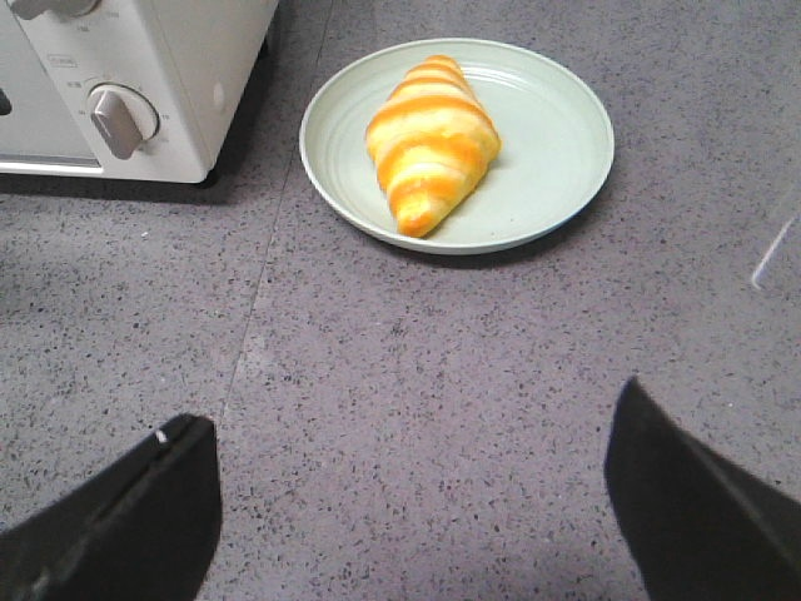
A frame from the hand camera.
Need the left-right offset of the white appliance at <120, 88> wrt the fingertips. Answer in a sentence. Laterally, the white appliance at <120, 88> lies away from the gripper tips by 145 millimetres to the left.
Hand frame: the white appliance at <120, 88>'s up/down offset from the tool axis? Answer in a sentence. According to the wrist camera, the white appliance at <120, 88> sits relative to the claw's center line at 54 millimetres up.
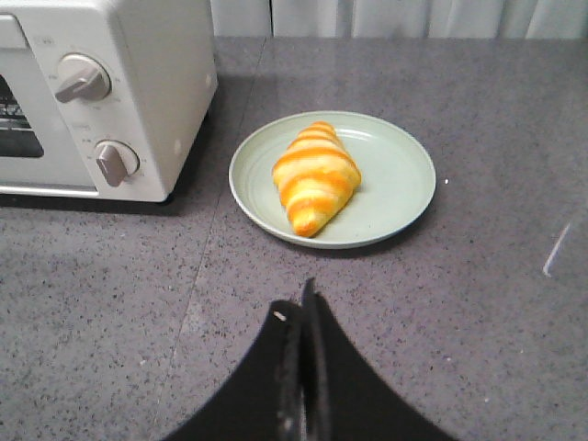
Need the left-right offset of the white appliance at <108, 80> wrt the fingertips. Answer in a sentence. Laterally, the white appliance at <108, 80> lies away from the gripper tips by 133 millimetres to the left.
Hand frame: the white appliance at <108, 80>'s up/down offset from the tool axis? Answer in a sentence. According to the wrist camera, the white appliance at <108, 80> sits relative to the claw's center line at 44 millimetres up.
